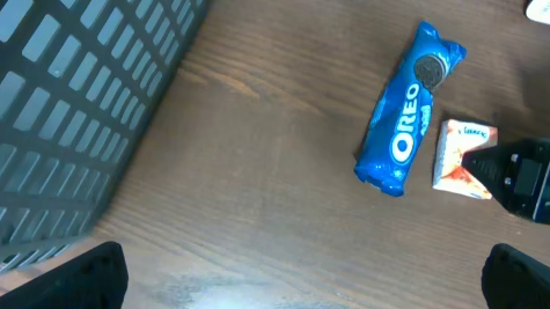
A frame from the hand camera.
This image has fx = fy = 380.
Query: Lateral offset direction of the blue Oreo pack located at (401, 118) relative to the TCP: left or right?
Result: right
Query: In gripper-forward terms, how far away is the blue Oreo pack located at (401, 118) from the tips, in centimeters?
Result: 28.2 centimeters
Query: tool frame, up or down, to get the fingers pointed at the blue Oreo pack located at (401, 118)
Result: down
